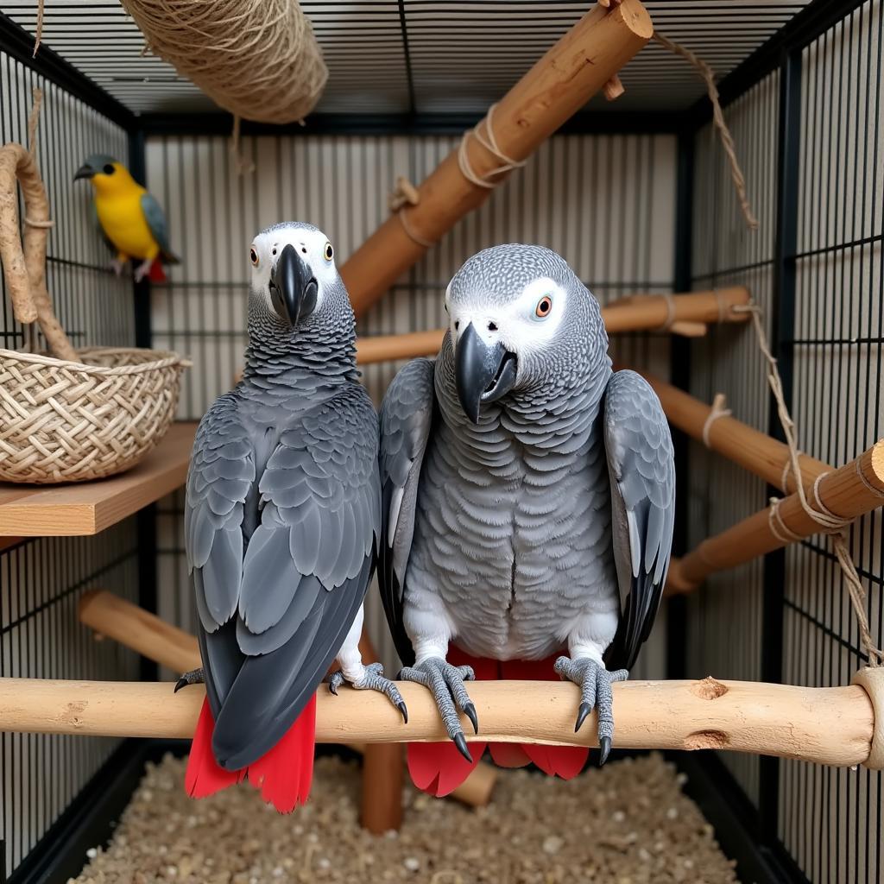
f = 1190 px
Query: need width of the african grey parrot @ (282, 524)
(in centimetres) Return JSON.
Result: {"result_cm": 10.6}
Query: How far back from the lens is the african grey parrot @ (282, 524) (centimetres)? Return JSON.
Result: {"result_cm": 63.7}
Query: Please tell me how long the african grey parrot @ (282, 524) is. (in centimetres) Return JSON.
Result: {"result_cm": 31.0}
